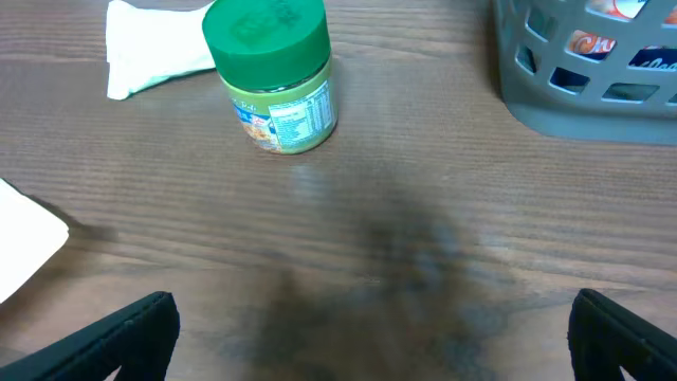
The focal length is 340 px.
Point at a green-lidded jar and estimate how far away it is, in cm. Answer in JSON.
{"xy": [267, 35], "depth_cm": 17.5}
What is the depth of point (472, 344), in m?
0.17
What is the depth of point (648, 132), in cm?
20.9
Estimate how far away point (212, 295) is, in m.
0.19
